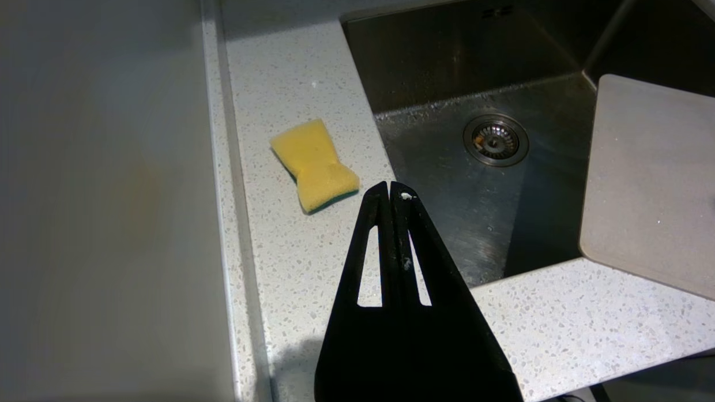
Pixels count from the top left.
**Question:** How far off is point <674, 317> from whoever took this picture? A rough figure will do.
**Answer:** 12 in

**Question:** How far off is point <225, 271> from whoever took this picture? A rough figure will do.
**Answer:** 12 in

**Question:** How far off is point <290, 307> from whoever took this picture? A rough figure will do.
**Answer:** 13 in

